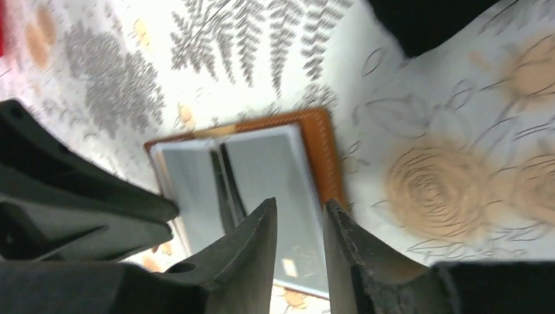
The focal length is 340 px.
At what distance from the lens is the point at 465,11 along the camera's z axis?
0.097 meters

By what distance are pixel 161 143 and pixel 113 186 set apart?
0.040m

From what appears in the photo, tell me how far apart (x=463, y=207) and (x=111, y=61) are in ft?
0.806

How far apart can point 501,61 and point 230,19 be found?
0.120 m

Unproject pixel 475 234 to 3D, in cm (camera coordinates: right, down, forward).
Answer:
(7.7, 3.0, 12.3)

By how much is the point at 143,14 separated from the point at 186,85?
0.052 metres

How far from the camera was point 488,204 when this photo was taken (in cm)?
11.7

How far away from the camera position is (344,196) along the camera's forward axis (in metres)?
0.156

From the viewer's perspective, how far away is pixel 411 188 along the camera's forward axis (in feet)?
0.441

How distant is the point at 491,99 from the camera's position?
106 millimetres

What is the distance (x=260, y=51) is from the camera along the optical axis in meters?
0.162

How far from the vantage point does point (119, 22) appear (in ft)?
0.749

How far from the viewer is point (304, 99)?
15.5 cm

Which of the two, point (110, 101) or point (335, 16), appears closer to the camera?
point (335, 16)

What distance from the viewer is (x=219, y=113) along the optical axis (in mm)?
195

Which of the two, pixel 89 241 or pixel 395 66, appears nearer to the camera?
pixel 395 66

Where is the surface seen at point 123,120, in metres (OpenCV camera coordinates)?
(-0.119, -0.028, 0.268)

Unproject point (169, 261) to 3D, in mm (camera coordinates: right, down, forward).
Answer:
(-95, 92, 301)

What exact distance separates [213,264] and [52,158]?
18.5cm

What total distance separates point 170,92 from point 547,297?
0.217 meters

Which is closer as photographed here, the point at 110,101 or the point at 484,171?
the point at 484,171

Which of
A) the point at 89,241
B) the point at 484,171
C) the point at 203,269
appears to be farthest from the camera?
the point at 89,241

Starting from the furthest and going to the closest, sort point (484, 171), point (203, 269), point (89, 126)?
1. point (89, 126)
2. point (484, 171)
3. point (203, 269)
